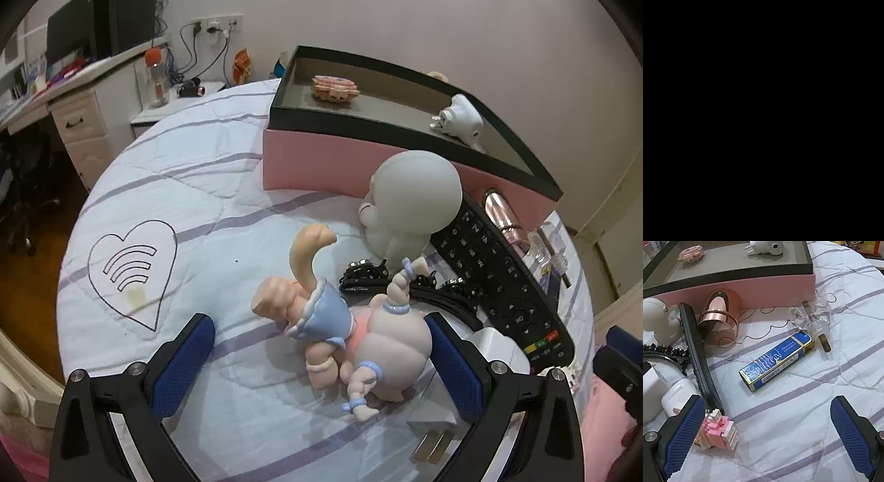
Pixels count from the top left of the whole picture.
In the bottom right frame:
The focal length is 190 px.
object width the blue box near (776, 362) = 24 mm.
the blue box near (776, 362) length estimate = 81 mm.
